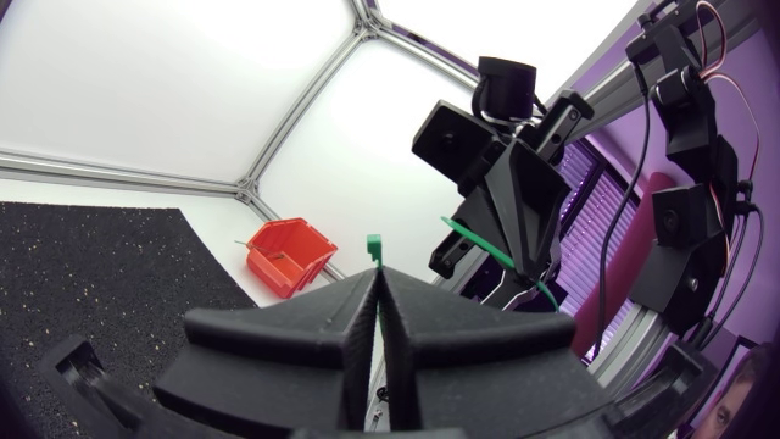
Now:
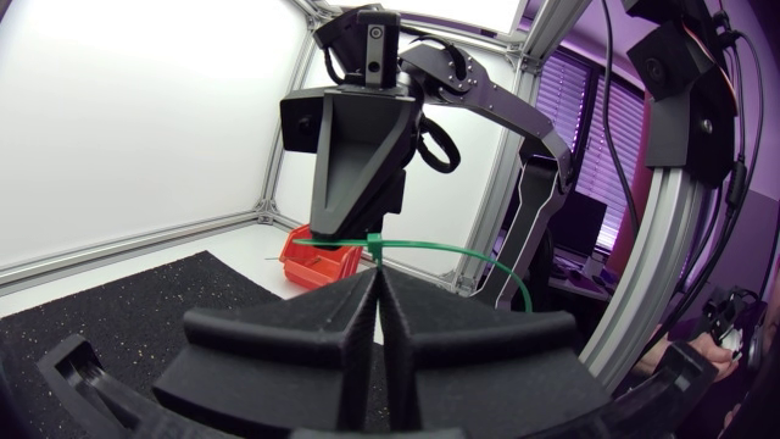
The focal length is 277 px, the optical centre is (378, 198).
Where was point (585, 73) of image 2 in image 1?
[591, 164]
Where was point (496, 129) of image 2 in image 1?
hidden
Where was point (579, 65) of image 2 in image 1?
[588, 155]
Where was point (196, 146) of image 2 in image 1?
[206, 104]
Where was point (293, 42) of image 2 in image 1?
[335, 39]
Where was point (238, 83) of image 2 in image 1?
[268, 58]
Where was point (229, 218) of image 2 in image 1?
[210, 184]
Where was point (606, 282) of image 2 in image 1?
hidden
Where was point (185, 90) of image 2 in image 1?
[217, 45]
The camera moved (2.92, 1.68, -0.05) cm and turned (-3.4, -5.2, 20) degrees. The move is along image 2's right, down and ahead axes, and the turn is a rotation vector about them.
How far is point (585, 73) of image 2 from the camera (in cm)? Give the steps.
Same point in image 1: (591, 164)
Lens distortion: too large to triangulate
Estimated depth ≈ 201.6 cm
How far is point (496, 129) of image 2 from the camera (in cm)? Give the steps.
Same point in image 1: hidden, so can't triangulate
Estimated depth ≈ 74.7 cm
